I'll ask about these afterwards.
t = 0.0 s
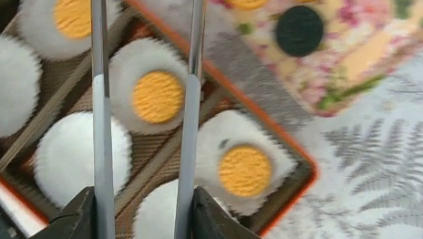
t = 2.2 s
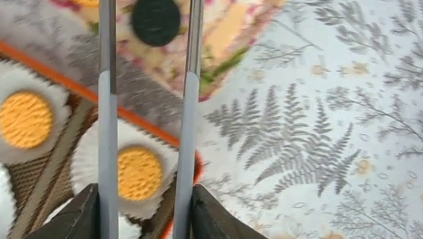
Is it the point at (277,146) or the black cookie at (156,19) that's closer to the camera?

black cookie at (156,19)

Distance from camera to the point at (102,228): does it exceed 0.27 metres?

No.

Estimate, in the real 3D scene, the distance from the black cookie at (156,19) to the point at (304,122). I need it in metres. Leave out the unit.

0.172

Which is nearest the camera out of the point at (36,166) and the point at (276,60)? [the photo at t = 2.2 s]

point at (36,166)

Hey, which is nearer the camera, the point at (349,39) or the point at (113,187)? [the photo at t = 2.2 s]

point at (113,187)

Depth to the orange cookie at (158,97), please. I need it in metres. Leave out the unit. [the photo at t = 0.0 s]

0.369

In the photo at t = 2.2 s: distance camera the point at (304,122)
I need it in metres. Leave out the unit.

0.397

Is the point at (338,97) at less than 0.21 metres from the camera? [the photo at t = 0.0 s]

No.

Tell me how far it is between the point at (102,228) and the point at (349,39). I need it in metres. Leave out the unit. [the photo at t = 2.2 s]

0.342

